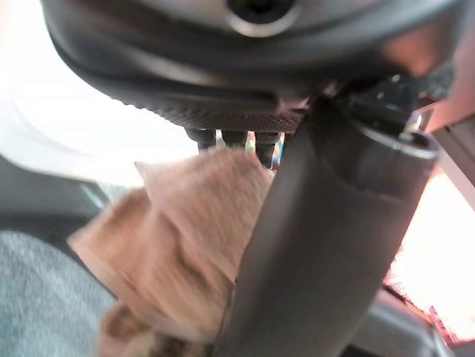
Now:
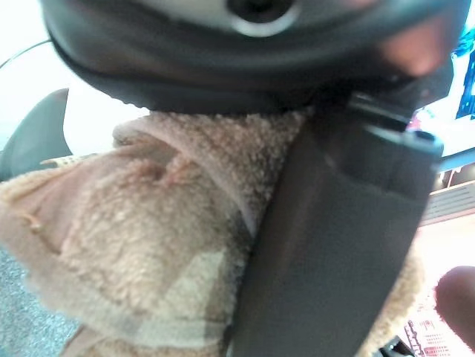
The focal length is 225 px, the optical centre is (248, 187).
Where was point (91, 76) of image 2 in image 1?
on the gripper
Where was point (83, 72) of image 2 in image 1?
on the gripper
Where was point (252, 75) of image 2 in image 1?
on the gripper
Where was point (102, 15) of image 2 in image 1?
on the gripper
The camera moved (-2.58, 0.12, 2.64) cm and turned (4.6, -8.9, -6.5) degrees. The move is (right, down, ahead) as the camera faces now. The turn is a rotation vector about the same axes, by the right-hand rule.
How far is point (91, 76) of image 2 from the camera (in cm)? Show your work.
Match in image 1: it moves with the camera, so can't triangulate
Depth: about 6.1 cm
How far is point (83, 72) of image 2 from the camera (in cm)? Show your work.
Match in image 1: it moves with the camera, so can't triangulate
Depth: about 6.0 cm
